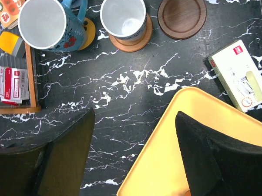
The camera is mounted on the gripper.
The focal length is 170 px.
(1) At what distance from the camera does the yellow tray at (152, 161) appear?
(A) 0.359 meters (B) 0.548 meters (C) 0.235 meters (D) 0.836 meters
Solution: (A)
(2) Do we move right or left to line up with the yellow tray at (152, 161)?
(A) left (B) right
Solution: (B)
